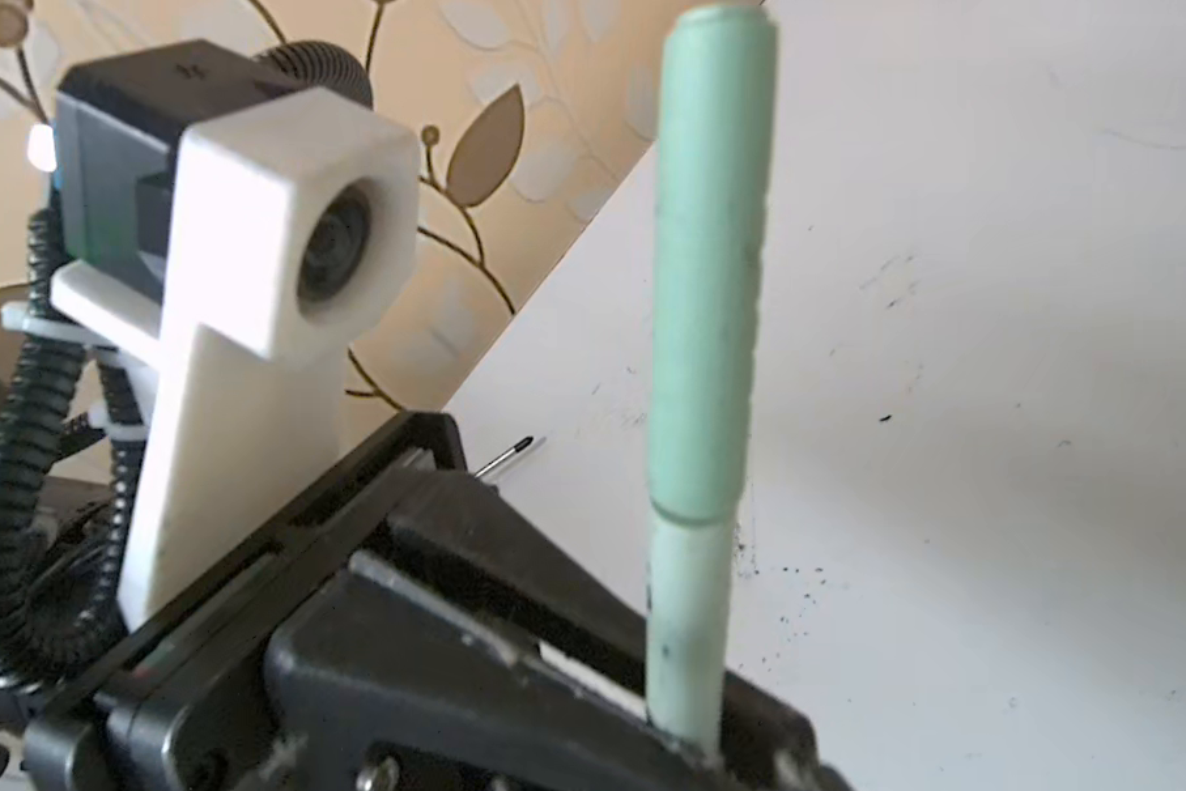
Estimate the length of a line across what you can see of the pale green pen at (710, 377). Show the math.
Physical size: about 1.2 cm
Opposite edges: (652, 373), (750, 381)
Size in the image = sqrt((750 - 652)^2 + (381 - 373)^2) = 98 px
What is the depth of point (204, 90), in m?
0.131
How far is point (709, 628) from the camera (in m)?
0.121
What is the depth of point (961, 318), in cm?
47.0
